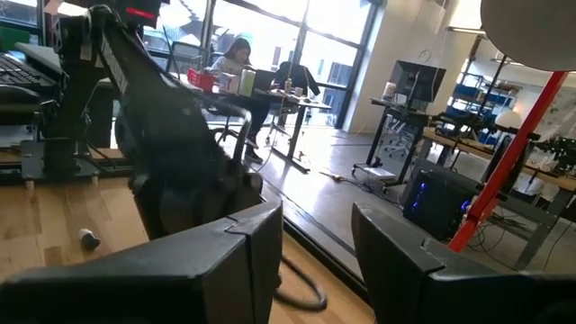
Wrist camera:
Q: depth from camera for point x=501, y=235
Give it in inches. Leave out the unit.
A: 116.5
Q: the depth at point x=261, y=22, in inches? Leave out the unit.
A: 150.5
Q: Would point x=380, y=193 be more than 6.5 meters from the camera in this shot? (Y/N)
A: N.
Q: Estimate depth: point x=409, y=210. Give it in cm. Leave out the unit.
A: 301.4
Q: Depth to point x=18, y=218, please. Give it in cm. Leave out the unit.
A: 48.8
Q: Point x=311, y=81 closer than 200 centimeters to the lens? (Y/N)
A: N.
